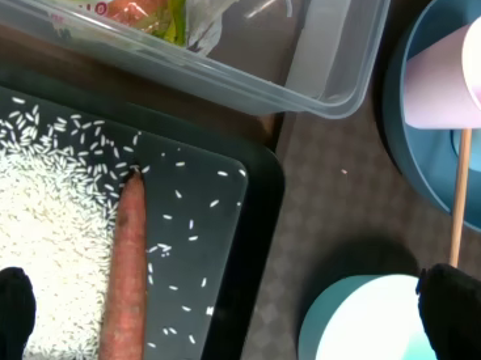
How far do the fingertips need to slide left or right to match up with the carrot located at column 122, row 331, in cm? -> 5.9 cm to the left
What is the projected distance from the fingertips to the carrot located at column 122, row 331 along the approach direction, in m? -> 0.104 m
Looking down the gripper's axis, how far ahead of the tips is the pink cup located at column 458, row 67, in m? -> 0.194 m
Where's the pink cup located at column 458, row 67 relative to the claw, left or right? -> Right
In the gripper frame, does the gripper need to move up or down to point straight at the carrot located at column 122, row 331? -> Down
